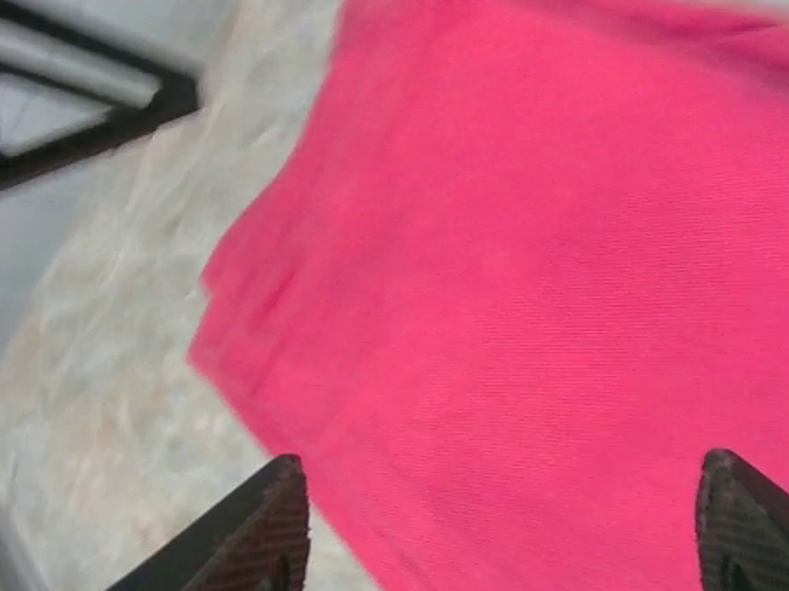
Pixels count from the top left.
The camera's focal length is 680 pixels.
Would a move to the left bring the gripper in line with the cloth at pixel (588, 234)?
No
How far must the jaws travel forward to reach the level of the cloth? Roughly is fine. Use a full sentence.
The approach-axis offset between the TCP and the cloth is 0.16 m.
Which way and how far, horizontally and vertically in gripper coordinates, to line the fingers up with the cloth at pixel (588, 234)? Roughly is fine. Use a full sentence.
To center the cloth at pixel (588, 234) on the tool axis, the gripper moves 0.03 m right and 0.04 m down.
